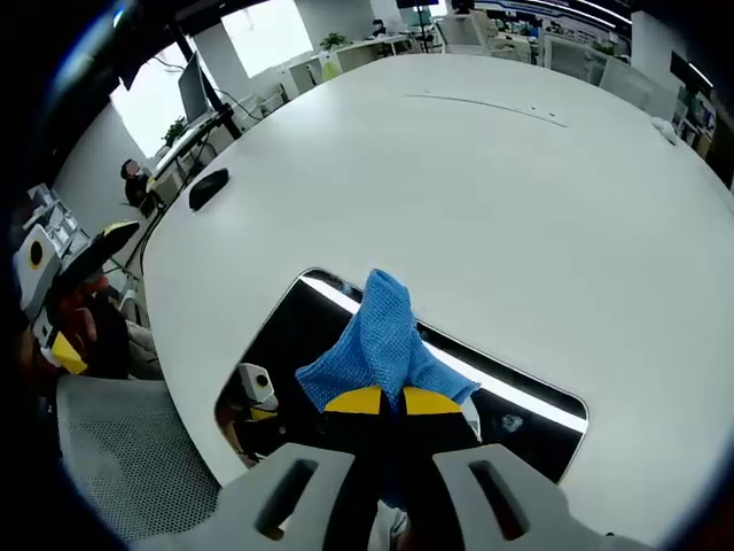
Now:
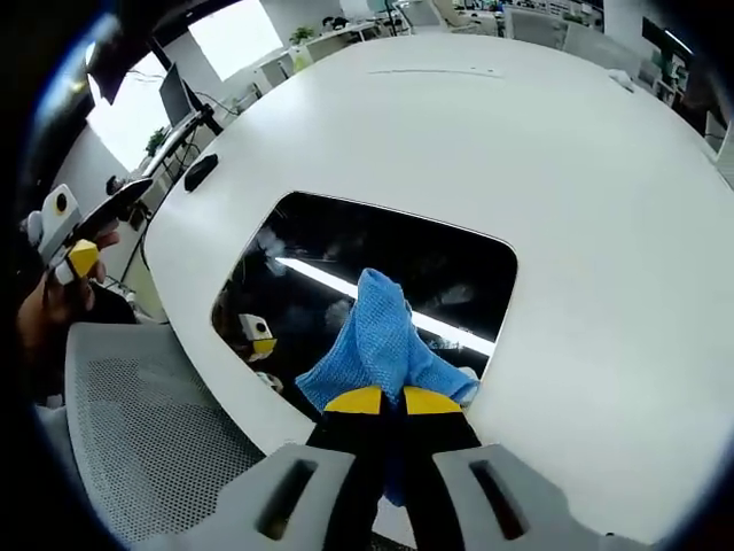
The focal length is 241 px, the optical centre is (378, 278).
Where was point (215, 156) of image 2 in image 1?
[225, 172]
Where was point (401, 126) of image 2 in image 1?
[459, 185]
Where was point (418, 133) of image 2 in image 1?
[482, 201]
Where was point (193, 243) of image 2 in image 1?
[188, 290]
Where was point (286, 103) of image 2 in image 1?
[306, 119]
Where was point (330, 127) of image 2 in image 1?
[364, 166]
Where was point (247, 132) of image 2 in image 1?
[262, 147]
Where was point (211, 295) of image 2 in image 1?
[209, 378]
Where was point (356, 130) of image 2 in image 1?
[398, 177]
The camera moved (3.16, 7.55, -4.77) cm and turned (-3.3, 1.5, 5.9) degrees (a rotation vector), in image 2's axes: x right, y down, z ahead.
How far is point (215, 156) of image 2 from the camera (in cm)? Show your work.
In image 1: (225, 172)
Lens distortion: too large to triangulate
Depth ≈ 37.9 cm
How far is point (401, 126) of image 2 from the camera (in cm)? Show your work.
In image 1: (459, 185)
Lens distortion: too large to triangulate
Depth ≈ 24.3 cm
